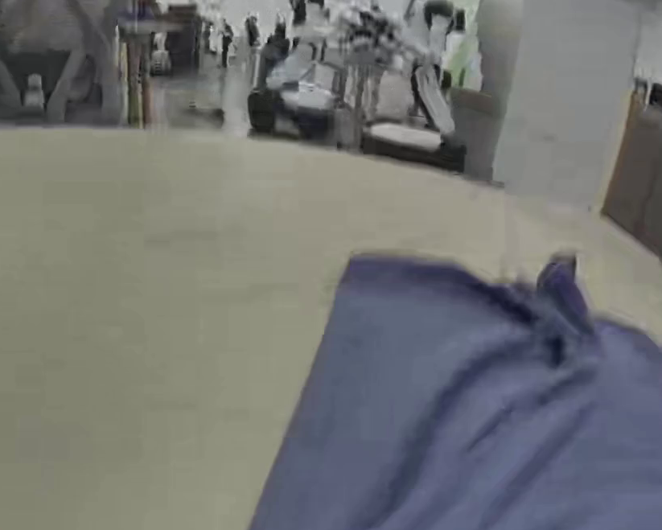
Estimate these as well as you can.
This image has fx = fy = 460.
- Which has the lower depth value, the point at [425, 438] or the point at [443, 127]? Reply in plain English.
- That's the point at [425, 438].
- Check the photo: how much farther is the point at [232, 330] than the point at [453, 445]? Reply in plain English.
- The point at [232, 330] is 0.054 m farther back.
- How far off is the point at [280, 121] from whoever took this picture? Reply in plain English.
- That's 3.612 m.
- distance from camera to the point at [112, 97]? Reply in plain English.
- The camera is 1.182 m from the point at [112, 97].
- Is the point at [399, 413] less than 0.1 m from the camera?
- no
